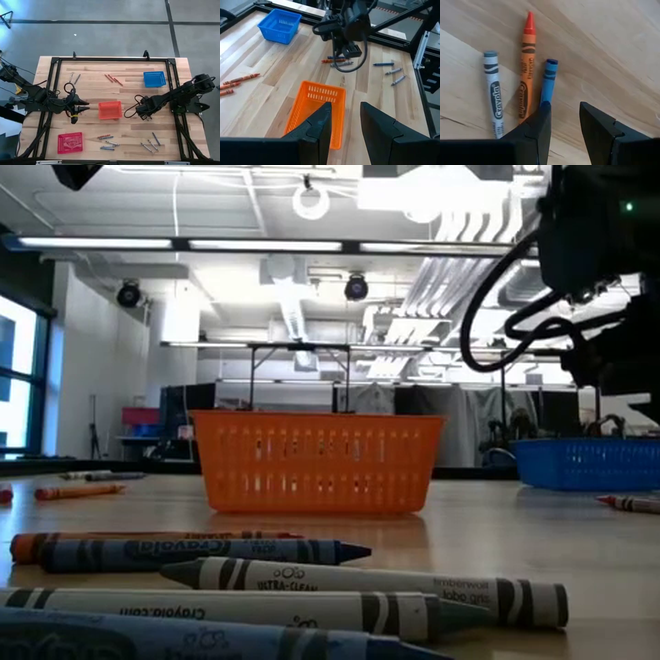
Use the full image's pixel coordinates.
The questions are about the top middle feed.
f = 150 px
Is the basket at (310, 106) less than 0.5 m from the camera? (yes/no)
Yes.
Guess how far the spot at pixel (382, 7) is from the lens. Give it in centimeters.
339.3 cm.
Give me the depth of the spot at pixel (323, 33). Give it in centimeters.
41.1 cm.
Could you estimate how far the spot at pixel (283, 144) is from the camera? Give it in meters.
0.034 m.
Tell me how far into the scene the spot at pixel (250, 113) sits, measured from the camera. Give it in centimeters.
35.5 cm.
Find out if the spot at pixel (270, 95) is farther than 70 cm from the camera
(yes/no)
No.
